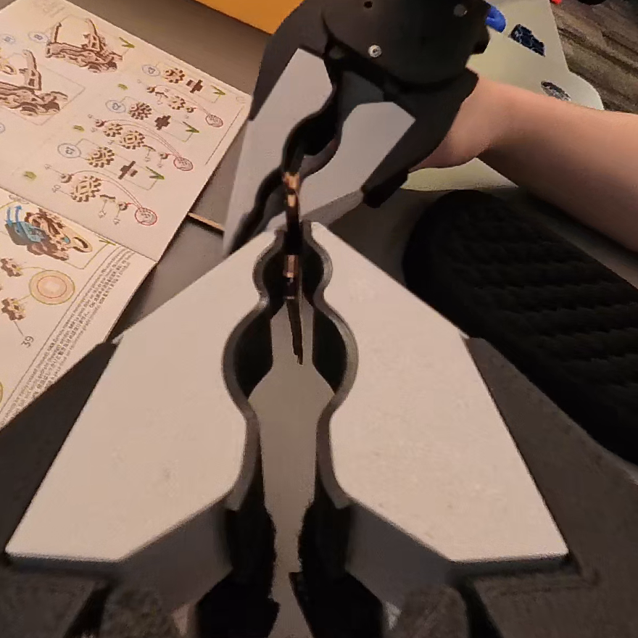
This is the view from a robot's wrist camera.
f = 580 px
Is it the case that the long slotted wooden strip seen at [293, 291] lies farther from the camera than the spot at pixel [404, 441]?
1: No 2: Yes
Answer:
2
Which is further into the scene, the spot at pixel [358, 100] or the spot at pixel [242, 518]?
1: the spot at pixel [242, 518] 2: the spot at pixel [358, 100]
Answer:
2
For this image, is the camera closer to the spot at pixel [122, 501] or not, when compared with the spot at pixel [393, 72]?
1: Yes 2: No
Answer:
1
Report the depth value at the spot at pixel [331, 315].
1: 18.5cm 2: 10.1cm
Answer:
2
